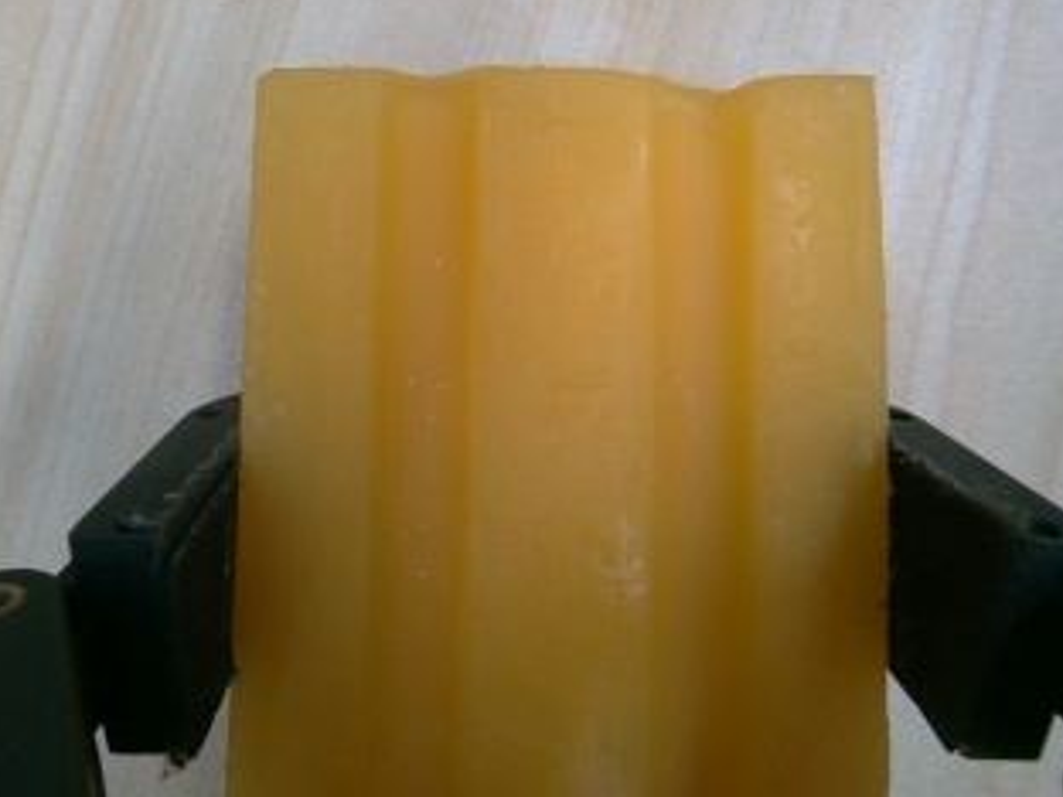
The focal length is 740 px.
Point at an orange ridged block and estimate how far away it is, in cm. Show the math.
Pixel: (563, 567)
Edge pixels: (243, 434), (884, 434)
Apparent span = 884 − 243 = 641 px
Actual span ≈ 6.7 cm
Distance = focal length × actual span ÷ apparent span = 740 × 6.7 ÷ 641 = 7.7 cm
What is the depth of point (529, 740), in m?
0.073
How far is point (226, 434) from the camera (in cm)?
8.2
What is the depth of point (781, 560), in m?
0.075
